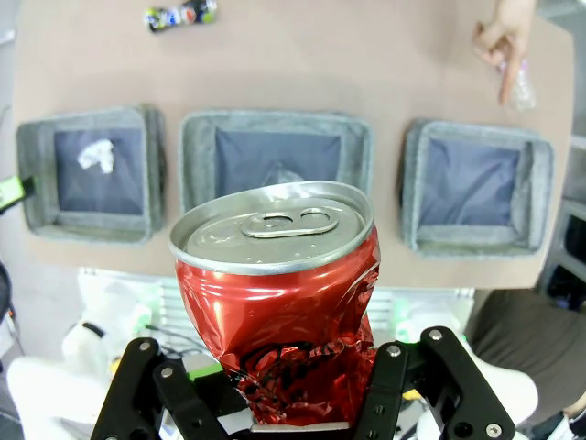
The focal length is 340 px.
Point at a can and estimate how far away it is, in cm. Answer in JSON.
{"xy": [277, 266], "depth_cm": 9.8}
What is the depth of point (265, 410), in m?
0.107
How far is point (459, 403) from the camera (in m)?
0.082
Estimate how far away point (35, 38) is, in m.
0.455
